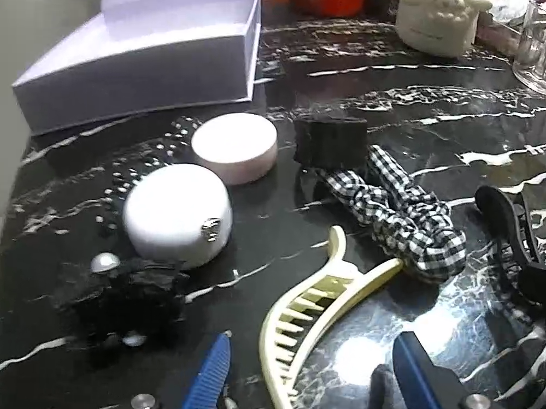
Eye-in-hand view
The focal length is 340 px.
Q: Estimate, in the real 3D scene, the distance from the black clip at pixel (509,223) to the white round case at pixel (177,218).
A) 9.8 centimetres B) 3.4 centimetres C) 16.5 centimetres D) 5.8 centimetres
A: C
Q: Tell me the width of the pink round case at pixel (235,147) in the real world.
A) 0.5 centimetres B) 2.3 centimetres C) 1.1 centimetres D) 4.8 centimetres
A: D
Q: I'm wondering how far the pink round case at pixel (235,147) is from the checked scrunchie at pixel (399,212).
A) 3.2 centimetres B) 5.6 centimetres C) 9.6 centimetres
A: C
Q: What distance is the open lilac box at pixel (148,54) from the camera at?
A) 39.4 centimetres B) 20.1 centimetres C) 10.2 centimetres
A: B
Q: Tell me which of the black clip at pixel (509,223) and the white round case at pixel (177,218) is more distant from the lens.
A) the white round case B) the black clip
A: B
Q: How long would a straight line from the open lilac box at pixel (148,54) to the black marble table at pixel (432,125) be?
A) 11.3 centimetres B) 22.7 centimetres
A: B
